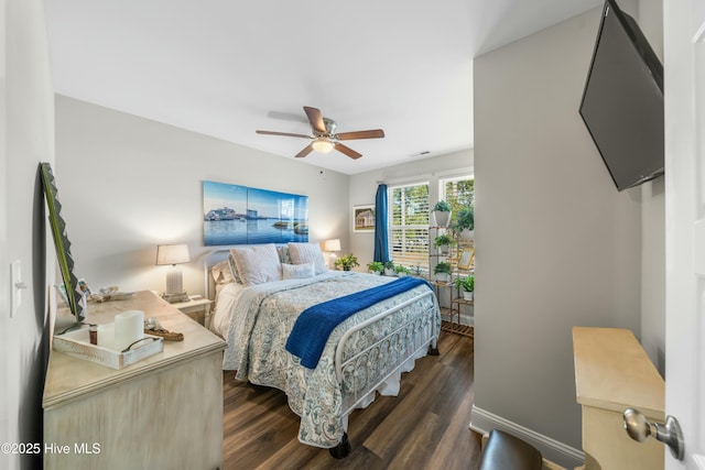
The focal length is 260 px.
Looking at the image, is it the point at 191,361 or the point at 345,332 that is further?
the point at 345,332

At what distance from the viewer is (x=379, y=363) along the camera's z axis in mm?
2020

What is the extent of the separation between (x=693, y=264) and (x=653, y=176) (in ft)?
2.46

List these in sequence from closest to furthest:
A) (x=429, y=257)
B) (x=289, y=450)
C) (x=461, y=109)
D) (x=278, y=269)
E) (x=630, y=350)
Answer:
(x=630, y=350) → (x=289, y=450) → (x=461, y=109) → (x=278, y=269) → (x=429, y=257)

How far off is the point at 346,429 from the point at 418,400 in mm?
689

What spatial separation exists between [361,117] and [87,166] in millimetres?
2644

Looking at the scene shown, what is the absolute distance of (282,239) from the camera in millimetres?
4047

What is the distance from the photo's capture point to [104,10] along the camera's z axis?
142 centimetres

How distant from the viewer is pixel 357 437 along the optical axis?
5.63 ft

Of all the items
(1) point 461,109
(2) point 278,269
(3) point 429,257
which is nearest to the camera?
(1) point 461,109

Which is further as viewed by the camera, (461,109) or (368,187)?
(368,187)

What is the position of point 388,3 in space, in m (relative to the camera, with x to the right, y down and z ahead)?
(0.19, -1.22, 1.38)

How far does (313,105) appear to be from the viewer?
2.45m

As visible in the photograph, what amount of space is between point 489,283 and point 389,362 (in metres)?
1.02

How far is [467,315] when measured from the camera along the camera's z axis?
12.2 feet

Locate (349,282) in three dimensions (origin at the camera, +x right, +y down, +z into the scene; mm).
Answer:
(-32, 558, 3086)

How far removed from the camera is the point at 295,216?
4.23m

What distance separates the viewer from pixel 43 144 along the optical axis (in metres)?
1.30

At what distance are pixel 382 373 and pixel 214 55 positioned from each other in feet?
8.61

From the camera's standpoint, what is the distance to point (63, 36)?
5.28ft

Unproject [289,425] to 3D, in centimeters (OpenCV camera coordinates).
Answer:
(-44, 132, 181)

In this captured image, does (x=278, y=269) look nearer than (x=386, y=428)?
No

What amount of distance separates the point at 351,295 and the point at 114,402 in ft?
5.62
